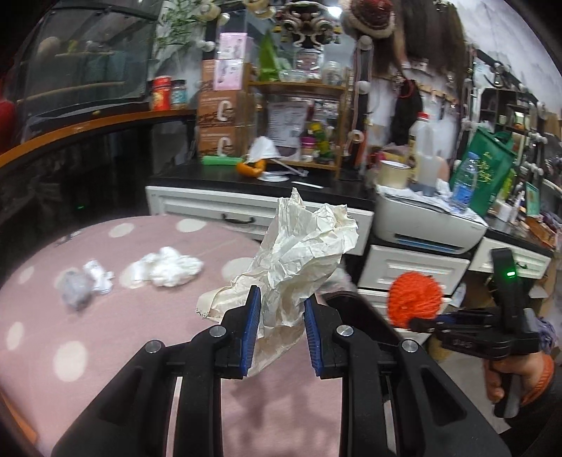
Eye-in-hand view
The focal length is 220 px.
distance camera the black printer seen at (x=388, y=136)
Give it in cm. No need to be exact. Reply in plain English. I can't find the black printer in this picture.
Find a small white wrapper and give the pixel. (x=98, y=278)
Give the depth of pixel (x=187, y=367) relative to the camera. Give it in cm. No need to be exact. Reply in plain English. Roughly 5 cm from the viewpoint.
